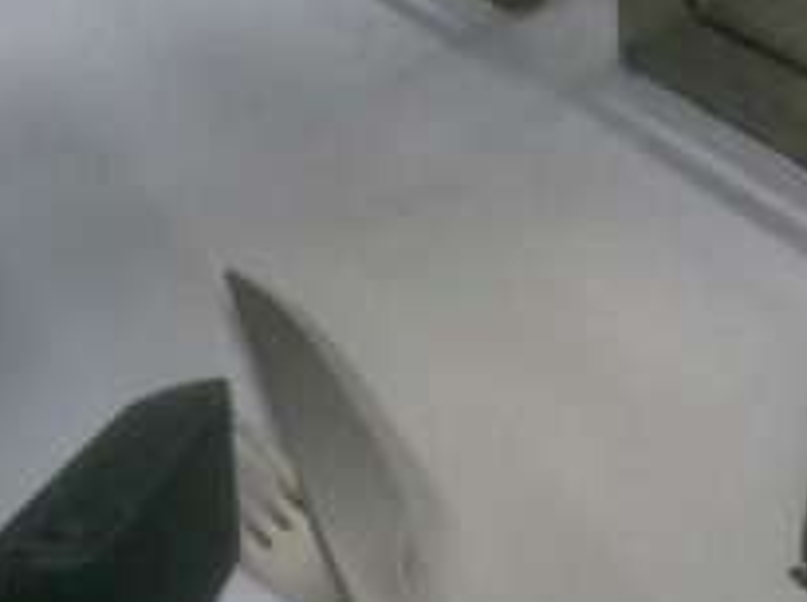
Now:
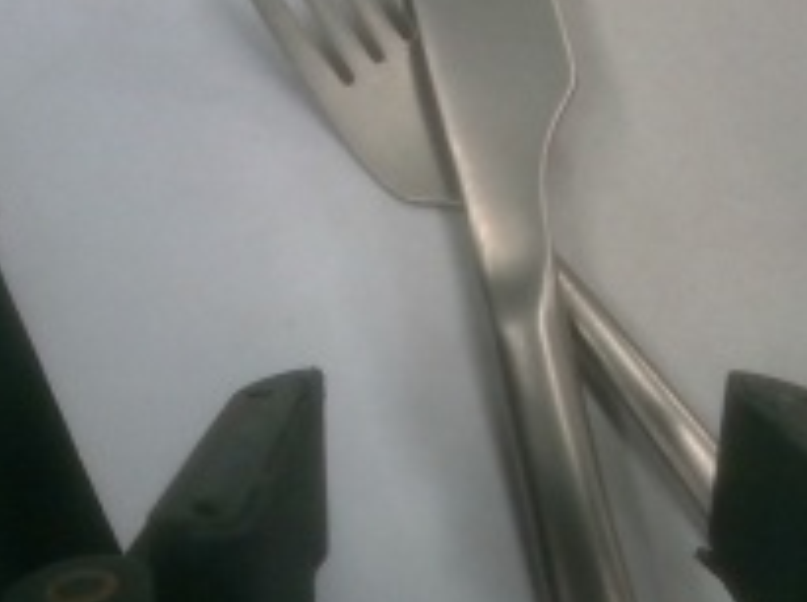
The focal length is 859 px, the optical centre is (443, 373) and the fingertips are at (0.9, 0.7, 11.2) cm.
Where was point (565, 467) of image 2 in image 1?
out of view
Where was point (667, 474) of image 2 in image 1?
out of view
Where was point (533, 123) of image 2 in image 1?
[390, 542]
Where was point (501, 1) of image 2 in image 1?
[360, 473]
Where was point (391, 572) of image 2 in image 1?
out of view
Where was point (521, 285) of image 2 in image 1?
out of view
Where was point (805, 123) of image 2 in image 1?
[580, 507]
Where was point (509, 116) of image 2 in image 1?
[376, 542]
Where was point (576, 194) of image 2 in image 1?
[434, 588]
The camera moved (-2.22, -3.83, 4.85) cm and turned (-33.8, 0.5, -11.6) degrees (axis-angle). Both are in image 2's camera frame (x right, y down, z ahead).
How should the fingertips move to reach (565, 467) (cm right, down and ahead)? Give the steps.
Same point in image 1: out of view, so can't triangulate
Depth by eye ≈ 12.6 cm
Right of the camera = (x − centre x) × depth / focal length = (565 − 443) × 12.6 / 859 = 1.8 cm
Down from the camera = (y − centre y) × depth / focal length = (467 − 373) × 12.6 / 859 = 1.4 cm
From the fingertips = (right, down, depth) − fingertips = (1.8, 1.4, 12.6) − (0.9, 0.7, 11.2) = (0.9, 0.7, 1.4) cm
Would the fingertips close on that exact spot? maybe
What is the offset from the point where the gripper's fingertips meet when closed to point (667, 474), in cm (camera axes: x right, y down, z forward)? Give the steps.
Same point in image 1: out of view, so can't triangulate
Depth by eye ≈ 12.9 cm
Right of the camera = (x − centre x) × depth / focal length = (667 − 443) × 12.9 / 859 = 3.4 cm
Down from the camera = (y − centre y) × depth / focal length = (474 − 373) × 12.9 / 859 = 1.5 cm
From the fingertips = (right, down, depth) − fingertips = (3.4, 1.5, 12.9) − (0.9, 0.7, 11.2) = (2.5, 0.8, 1.7) cm
Would the fingertips close on that exact spot? maybe
